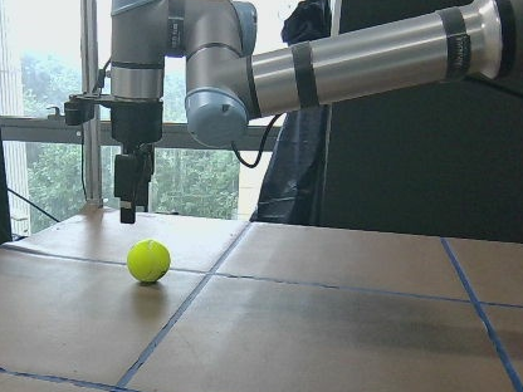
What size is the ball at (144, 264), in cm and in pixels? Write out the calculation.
Actual size ≈ 6.8 cm
Edge pixels: (132, 276), (164, 245)
Size in pixels = √((164 − 132)² + (276 − 245)²) = 45 px
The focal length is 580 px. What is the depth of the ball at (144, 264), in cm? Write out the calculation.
Depth = focal length × actual size / size in pixels = 580 × 6.8 / 45 = 87.6 cm
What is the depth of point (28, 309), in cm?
80.5
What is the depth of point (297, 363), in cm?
66.0
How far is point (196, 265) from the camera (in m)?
1.015
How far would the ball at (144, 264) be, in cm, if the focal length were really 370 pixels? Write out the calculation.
Depth = focal length × actual size / size in pixels = 370 × 6.8 / 45 = 55.9 cm
